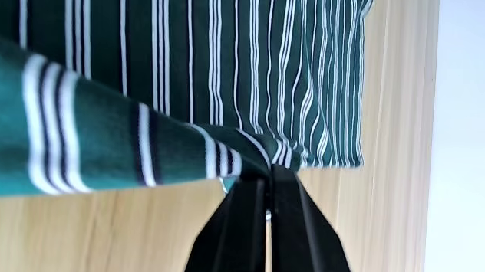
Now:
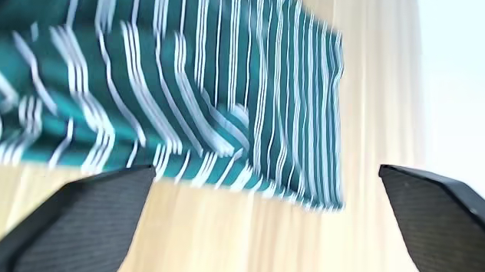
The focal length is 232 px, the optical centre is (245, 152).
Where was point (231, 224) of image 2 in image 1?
hidden
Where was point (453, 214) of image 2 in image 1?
on the gripper
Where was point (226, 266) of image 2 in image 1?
hidden
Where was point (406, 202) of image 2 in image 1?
on the gripper
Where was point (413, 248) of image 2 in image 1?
on the gripper
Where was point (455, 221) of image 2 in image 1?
on the gripper
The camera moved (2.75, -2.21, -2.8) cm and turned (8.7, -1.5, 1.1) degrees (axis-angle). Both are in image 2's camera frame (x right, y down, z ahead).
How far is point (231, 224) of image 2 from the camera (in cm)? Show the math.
Same point in image 1: hidden, so can't triangulate
Depth by eye ≈ 24.2 cm
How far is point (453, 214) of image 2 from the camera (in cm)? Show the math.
Same point in image 1: it moves with the camera, so can't triangulate
Depth by eye ≈ 6.0 cm
